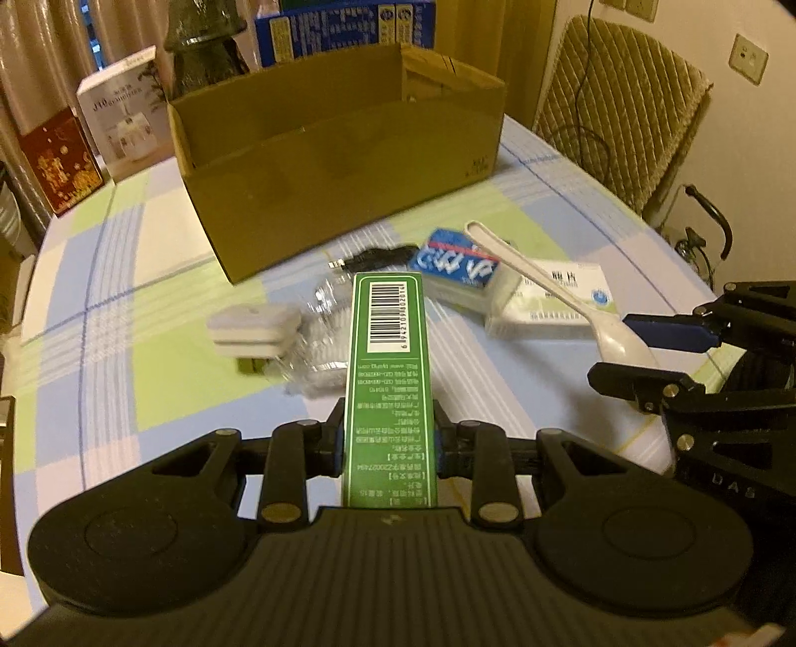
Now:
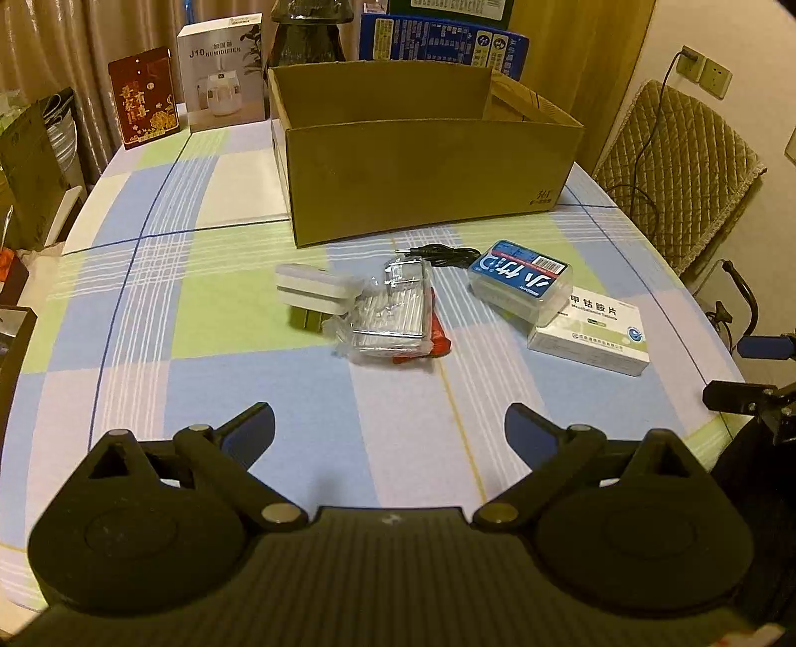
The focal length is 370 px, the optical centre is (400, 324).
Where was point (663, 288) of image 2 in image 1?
[625, 234]
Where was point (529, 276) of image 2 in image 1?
[470, 265]
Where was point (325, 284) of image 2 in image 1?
[257, 329]
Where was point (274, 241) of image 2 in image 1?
[209, 283]
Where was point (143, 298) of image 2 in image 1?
[101, 374]
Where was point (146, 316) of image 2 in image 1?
[107, 392]
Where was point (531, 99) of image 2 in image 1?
[446, 65]
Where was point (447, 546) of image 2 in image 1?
on the gripper
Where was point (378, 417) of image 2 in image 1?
hidden
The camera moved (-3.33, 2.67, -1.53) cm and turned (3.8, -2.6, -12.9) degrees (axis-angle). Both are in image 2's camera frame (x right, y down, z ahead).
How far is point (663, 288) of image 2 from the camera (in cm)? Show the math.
Same point in image 1: (625, 234)
Lens distortion: too large to triangulate
Estimated depth ~ 38.8 cm
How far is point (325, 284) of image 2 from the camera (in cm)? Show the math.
Same point in image 1: (257, 329)
Lens distortion: too large to triangulate
Estimated depth ~ 25.2 cm
